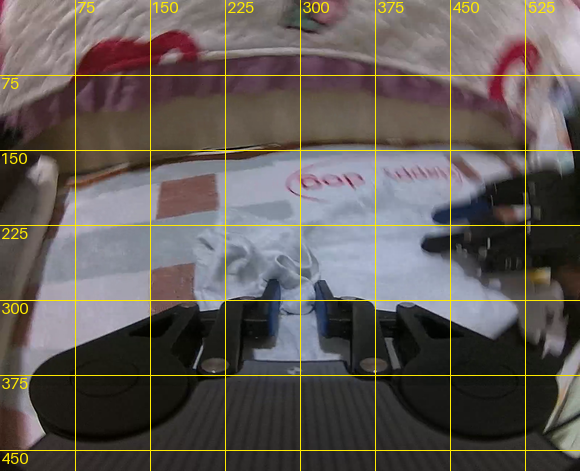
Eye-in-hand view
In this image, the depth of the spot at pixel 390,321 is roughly 0.089m.
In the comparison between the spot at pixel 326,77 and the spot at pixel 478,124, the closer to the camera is the spot at pixel 326,77.
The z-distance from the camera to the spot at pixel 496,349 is 0.055m.
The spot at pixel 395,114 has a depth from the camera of 0.335m.
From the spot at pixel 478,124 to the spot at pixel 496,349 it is 0.460m.
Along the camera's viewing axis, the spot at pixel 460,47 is 0.268m out.
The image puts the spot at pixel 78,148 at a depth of 0.268m.
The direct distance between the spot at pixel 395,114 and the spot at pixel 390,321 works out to 0.328m.
